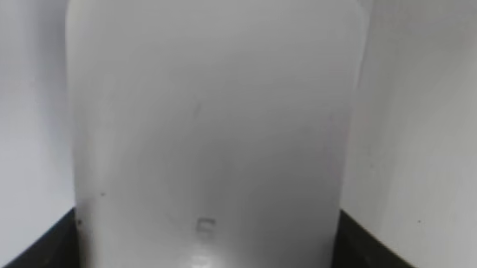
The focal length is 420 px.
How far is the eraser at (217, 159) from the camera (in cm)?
9.2
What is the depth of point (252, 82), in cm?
8.7
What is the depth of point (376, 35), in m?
0.13
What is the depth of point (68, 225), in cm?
10.2
